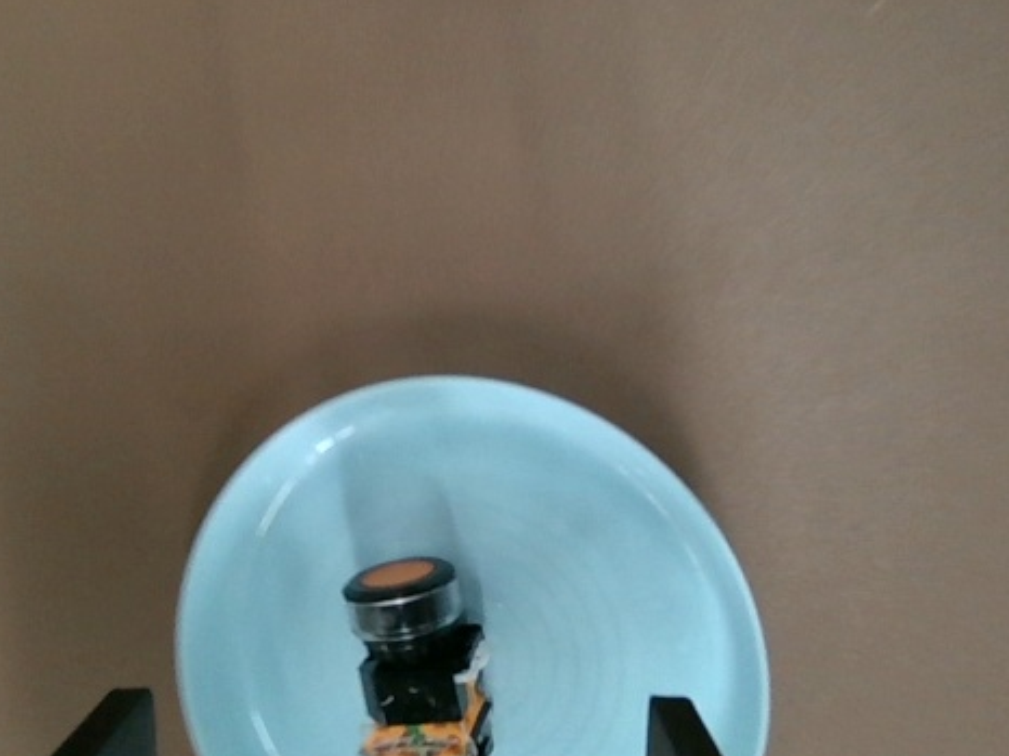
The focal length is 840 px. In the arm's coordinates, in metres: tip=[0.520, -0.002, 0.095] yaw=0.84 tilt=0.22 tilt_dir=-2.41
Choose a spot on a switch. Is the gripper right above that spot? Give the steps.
Switch: pixel (412, 681)
Going straight down, the gripper lands at: (497, 573)
Gap right in the picture: about -0.018 m
Gap up in the picture: about -0.023 m
Picture right, in the arm's axes = (cos(yaw), sin(yaw)) = (cos(0.84), sin(0.84)) = (0.667, 0.745)
Picture up, in the arm's axes = (-sin(yaw), cos(yaw)) = (-0.745, 0.667)
Move = gap right * picture right + gap up * picture up = -0.018 * (0.667, 0.745) + (-0.023) * (-0.745, 0.667) = (0.005, -0.029) m
New position = tip + move = (0.520, -0.002) + (0.005, -0.029) = (0.525, -0.031) m
Length of the move = sqrt(0.005^2 + (-0.029)^2) = 0.029 m
Lined up (within 0.02 m)? 0.029 >= 0.02, so no
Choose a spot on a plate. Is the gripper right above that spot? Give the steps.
Plate: pixel (624, 562)
Going straight down, the gripper lands at: (497, 573)
Gap right in the picture: about 0.039 m
Gap up in the picture: about 0.005 m
Picture right, in the arm's axes = (cos(yaw), sin(yaw)) = (cos(0.84), sin(0.84)) = (0.667, 0.745)
Picture up, in the arm's axes = (-sin(yaw), cos(yaw)) = (-0.745, 0.667)
Move = gap right * picture right + gap up * picture up = 0.039 * (0.667, 0.745) + 0.005 * (-0.745, 0.667) = (0.022, 0.032) m
New position = tip + move = (0.520, -0.002) + (0.022, 0.032) = (0.542, 0.030) m
Length of the move = sqrt(0.022^2 + 0.032^2) = 0.039 m
Lined up (within 0.02 m)? 0.039 >= 0.02, so no
